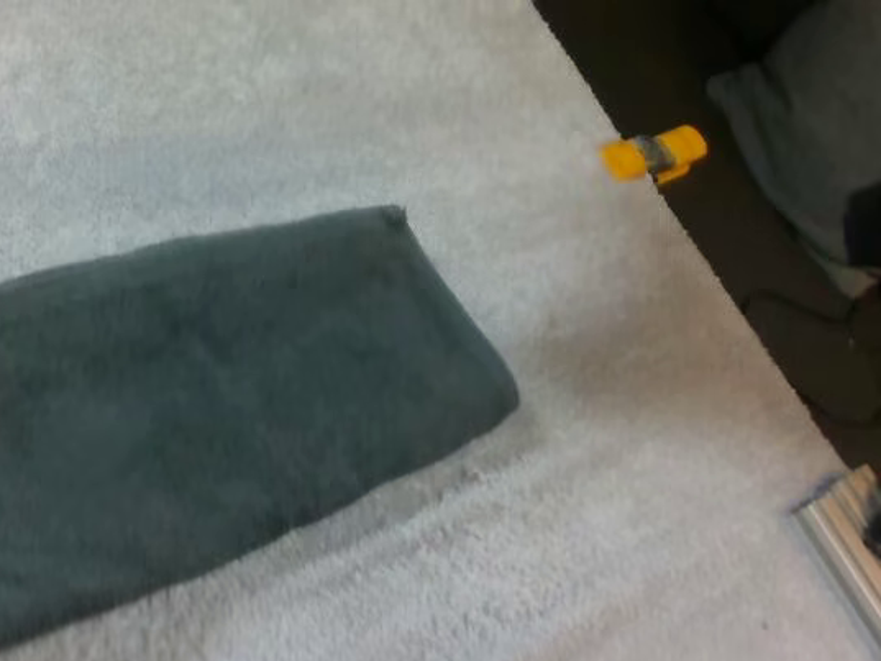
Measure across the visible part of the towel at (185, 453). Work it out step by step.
Actual size ≈ 12.0 cm
Edges: (113, 258), (225, 561)
Apparent size = √((225 - 113)² + (561 - 258)²) = 323 px
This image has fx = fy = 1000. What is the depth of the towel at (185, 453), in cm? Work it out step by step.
Depth = focal length × actual size / apparent size = 1000 × 12.0 / 323 = 37.2 cm
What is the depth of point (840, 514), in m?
0.534
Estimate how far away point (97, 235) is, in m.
0.373
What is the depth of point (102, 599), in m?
0.321
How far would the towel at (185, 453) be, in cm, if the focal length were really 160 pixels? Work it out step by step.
Depth = focal length × actual size / apparent size = 160 × 12.0 / 323 = 5.9 cm
